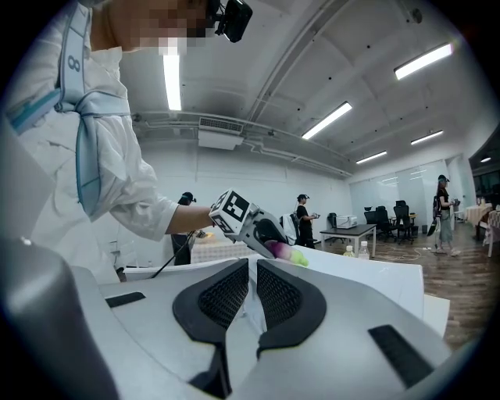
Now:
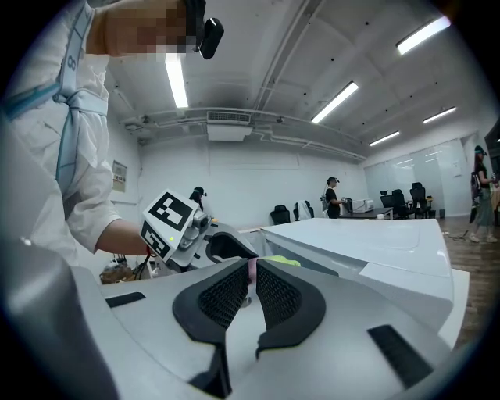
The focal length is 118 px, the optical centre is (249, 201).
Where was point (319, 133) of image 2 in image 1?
[308, 149]
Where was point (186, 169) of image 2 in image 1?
[172, 174]
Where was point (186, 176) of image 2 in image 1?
[172, 181]
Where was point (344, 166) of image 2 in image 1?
[330, 182]
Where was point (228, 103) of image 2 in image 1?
[222, 111]
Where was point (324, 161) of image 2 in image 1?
[311, 176]
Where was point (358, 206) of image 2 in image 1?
[341, 222]
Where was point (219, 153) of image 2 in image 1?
[208, 160]
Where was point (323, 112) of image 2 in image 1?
[314, 129]
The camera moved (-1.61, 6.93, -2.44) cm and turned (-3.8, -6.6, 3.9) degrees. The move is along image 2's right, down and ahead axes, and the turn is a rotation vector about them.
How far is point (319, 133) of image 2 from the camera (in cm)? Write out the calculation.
In image 1: (308, 149)
Lens distortion: too large to triangulate
Estimated depth ~ 336.0 cm
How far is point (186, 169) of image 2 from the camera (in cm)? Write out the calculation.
In image 1: (172, 174)
Lens distortion: too large to triangulate
Estimated depth ~ 254.8 cm
